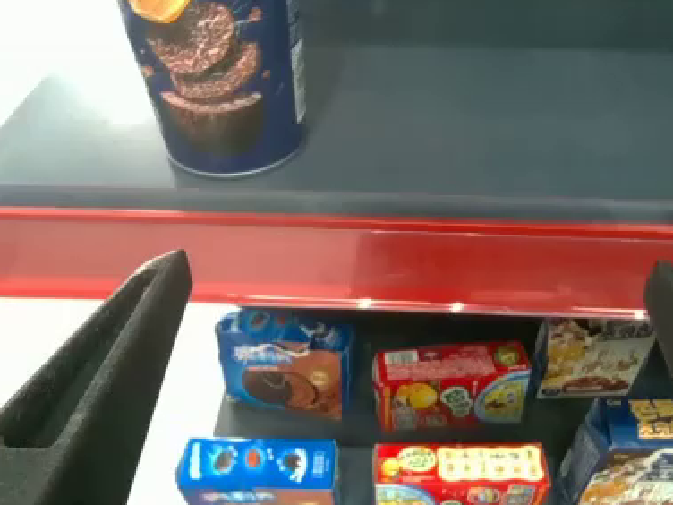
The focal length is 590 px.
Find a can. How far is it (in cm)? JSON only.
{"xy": [213, 27], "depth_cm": 20.5}
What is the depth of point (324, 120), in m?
0.277
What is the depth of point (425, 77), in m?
0.303
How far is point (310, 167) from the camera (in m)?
0.254
